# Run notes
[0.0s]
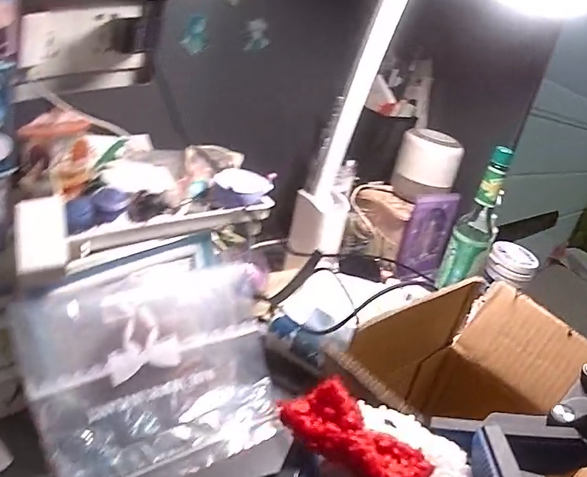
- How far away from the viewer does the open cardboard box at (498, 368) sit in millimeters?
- Approximately 323 mm.
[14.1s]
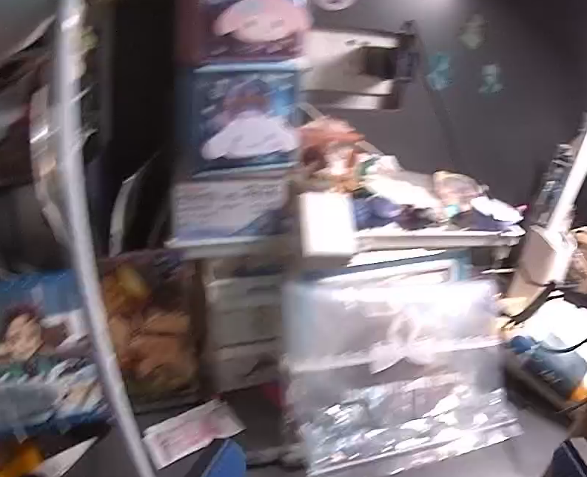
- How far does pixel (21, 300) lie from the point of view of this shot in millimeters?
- Pixel (21, 300) sits about 295 mm away.
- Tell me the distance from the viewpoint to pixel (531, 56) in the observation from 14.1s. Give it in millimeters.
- Maybe 544 mm.
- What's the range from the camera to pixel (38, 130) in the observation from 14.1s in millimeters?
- It's about 187 mm away.
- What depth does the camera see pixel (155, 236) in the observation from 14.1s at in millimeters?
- Somewhere near 375 mm.
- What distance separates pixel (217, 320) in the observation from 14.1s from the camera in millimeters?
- Somewhere near 387 mm.
